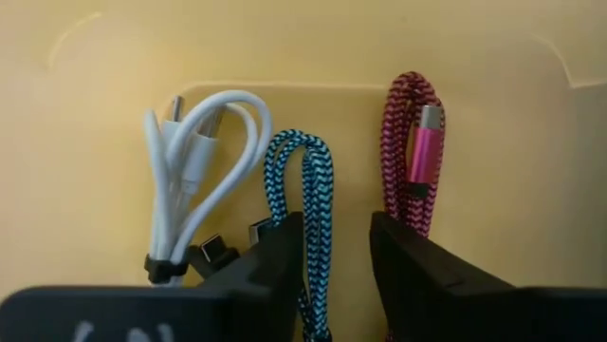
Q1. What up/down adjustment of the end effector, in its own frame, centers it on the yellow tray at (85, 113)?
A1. It's 1.5 in up.

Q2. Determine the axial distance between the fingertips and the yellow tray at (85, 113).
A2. Around 0.6 in forward.

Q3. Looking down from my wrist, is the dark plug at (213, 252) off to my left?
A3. Yes

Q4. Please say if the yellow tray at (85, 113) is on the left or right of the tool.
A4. left

